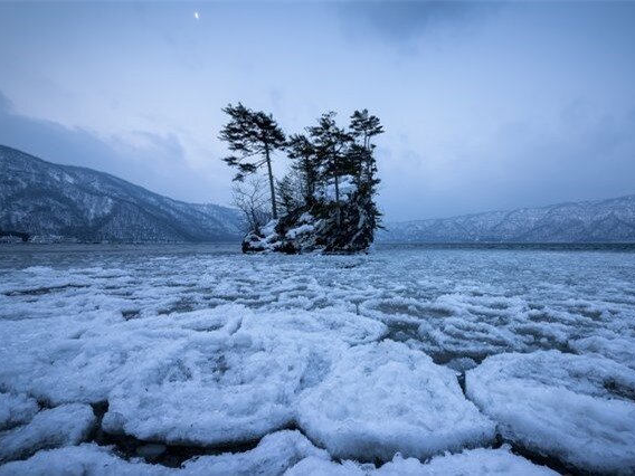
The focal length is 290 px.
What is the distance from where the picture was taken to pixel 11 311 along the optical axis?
4.57 meters

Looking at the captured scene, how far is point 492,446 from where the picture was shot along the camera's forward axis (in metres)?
1.82

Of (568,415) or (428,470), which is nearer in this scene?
(428,470)

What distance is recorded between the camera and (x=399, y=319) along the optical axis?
4549mm

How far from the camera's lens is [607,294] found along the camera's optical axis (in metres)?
6.42

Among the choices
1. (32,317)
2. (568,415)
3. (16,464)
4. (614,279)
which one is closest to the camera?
(16,464)

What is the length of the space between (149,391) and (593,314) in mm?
6334

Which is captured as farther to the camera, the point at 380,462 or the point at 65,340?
the point at 65,340

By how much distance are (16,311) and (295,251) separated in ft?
68.2

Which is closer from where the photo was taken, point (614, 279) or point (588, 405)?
point (588, 405)

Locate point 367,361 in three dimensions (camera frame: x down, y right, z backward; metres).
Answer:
(1.25, 0.50, -2.93)

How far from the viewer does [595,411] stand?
2.01 metres

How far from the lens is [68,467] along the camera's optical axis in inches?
61.3

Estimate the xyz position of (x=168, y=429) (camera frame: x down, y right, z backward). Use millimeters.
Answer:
(1260, -982, -1907)

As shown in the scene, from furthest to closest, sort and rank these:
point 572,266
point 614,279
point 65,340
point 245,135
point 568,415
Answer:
point 245,135 > point 572,266 > point 614,279 > point 65,340 > point 568,415

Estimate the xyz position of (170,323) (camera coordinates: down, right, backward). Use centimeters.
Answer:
(119, -205, -405)

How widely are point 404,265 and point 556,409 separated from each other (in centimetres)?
1267

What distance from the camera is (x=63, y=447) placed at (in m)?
1.73

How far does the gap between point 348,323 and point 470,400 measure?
2086 mm

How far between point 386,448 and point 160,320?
3.59 meters

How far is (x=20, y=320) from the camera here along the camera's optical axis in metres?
4.15

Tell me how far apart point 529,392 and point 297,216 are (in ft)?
82.5

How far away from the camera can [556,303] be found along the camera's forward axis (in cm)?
553
